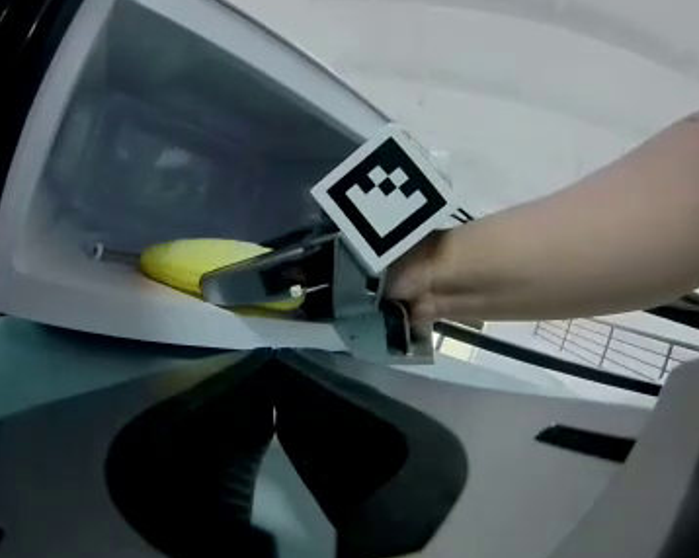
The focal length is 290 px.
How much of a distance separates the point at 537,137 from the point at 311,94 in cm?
561.3

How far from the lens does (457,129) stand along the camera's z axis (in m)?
4.697

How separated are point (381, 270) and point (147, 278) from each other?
0.192 metres

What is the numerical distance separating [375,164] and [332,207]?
0.110 feet

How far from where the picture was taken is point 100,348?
0.157 m

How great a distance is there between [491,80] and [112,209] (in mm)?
4710

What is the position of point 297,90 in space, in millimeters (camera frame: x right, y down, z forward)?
(-33, -140, 188)

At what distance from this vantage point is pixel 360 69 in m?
3.766

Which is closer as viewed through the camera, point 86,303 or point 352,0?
point 86,303

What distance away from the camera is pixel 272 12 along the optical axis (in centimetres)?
225.7

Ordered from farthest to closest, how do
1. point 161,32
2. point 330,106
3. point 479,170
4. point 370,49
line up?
point 479,170, point 370,49, point 330,106, point 161,32

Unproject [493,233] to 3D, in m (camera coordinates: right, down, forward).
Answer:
(0.091, -0.026, 0.185)

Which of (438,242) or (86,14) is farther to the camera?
(438,242)

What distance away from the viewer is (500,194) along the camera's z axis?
6264 millimetres

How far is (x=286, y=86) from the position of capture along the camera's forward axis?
0.181 m

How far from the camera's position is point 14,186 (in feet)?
0.271

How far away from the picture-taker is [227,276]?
19.5 cm
